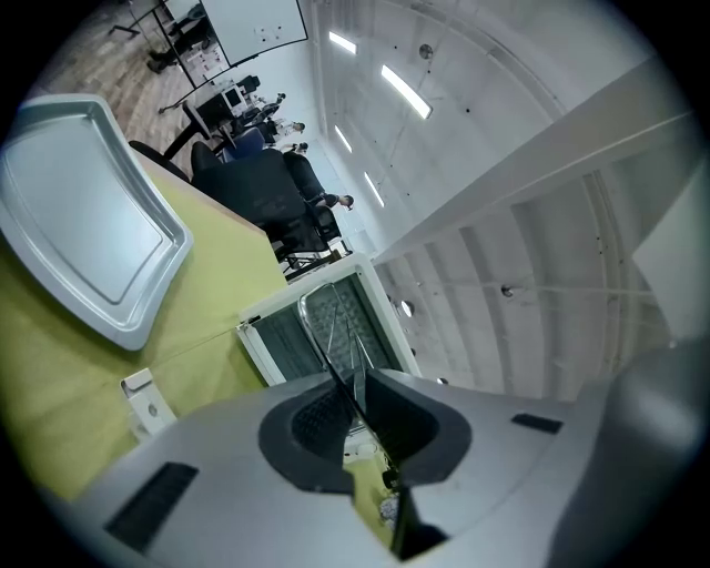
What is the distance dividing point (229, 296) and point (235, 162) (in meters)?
1.007

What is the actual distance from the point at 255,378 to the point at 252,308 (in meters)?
0.130

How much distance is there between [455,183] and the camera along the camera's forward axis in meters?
2.679

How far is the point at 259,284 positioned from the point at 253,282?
0.094 feet

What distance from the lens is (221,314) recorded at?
252 millimetres

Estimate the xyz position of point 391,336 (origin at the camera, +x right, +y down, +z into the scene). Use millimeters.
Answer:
(61, 91, 293)

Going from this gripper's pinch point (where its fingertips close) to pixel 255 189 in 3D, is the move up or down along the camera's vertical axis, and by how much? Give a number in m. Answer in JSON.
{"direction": "up", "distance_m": 0.629}

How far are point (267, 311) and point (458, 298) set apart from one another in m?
4.796

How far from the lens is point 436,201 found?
336.9cm

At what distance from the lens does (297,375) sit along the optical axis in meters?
0.338

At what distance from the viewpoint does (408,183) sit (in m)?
3.846

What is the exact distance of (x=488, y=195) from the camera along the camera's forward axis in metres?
0.998

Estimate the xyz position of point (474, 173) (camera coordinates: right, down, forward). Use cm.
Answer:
(199.9, -194.0, 220.5)

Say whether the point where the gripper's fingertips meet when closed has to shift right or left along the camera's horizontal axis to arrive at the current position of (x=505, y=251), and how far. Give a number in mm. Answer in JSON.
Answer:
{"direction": "right", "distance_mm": 2618}

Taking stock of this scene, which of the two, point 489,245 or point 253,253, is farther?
point 489,245

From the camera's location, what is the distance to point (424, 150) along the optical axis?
9.310 ft

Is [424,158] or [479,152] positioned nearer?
[479,152]

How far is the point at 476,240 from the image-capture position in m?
2.906

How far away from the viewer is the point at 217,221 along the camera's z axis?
0.346m

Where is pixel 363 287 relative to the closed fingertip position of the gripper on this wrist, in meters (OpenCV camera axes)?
(0.003, -0.051, 0.185)

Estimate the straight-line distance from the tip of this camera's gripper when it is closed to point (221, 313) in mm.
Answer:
292

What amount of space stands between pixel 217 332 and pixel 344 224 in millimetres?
5586

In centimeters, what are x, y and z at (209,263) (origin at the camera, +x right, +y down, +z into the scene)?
(-29.5, -4.6, 26.9)

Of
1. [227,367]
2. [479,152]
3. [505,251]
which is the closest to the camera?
[227,367]

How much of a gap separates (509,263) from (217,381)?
3.721m

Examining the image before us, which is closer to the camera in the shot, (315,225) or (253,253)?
(253,253)

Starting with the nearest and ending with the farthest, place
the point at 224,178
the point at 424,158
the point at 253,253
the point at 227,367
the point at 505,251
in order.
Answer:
the point at 227,367 < the point at 253,253 < the point at 224,178 < the point at 505,251 < the point at 424,158
